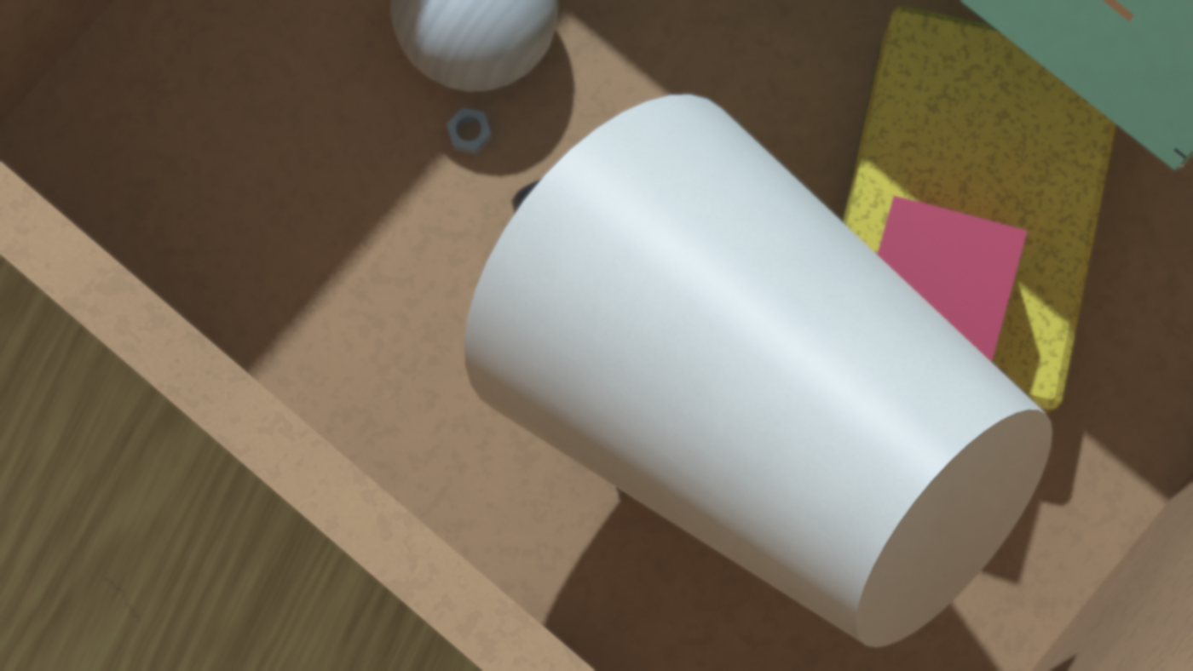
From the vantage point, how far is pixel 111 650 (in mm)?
536

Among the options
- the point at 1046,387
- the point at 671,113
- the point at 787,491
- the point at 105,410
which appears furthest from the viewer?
the point at 105,410

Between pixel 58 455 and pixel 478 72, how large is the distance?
13.8cm

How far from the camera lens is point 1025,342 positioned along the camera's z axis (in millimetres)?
513

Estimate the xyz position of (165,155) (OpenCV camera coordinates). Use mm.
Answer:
(-106, -44, 553)

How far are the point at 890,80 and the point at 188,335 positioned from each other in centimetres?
21.0

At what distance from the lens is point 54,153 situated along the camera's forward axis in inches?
21.79

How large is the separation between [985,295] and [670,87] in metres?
0.11

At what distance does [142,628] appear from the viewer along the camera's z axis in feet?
1.76

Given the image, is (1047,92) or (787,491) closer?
(787,491)

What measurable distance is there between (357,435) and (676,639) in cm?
9.0

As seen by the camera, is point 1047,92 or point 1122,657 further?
point 1047,92

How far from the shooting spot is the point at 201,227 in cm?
55.0

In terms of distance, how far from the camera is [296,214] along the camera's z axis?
55.0 cm

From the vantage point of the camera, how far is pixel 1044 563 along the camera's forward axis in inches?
21.03

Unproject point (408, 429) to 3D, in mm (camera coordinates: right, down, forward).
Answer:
(-45, 23, 541)

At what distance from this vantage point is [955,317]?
483 mm

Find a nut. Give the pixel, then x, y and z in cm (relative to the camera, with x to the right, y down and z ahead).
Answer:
(465, 117), at (-3.2, -5.3, 55.0)
